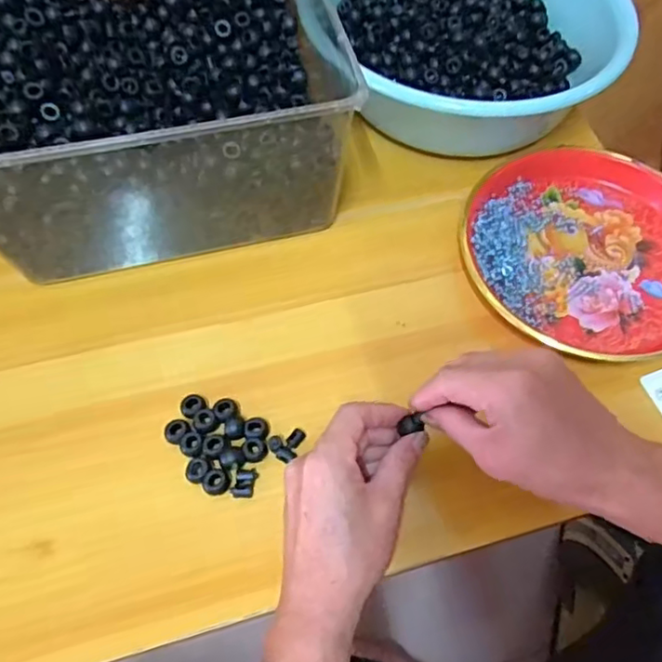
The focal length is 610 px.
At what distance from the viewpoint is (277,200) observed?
482 millimetres

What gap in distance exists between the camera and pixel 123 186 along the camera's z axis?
1.579 ft

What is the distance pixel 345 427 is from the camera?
0.368m

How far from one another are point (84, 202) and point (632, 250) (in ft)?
1.457

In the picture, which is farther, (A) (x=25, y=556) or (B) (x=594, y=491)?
(A) (x=25, y=556)

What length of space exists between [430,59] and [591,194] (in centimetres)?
19.7

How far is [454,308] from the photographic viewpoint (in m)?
0.500

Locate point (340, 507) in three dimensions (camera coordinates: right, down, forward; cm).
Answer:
(0.6, 10.0, 34.4)

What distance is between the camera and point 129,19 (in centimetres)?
57.1

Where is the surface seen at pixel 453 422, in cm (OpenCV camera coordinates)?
(7.5, 5.6, 36.2)

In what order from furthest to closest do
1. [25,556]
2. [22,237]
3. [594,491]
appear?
[22,237]
[25,556]
[594,491]

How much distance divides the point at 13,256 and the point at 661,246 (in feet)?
1.715

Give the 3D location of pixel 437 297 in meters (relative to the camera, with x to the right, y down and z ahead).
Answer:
(0.092, -0.029, 0.512)

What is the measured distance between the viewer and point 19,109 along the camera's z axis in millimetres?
509

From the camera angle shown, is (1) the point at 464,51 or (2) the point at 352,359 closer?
(2) the point at 352,359

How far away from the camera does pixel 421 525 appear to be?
0.472 m

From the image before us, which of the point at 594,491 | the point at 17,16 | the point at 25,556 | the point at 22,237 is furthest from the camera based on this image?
the point at 17,16

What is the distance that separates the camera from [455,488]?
0.477m

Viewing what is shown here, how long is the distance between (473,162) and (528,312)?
6.88 inches

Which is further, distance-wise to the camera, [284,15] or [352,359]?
[284,15]

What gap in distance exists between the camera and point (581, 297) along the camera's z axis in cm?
48.8

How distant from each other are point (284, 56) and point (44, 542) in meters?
0.430

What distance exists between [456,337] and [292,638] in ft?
0.821
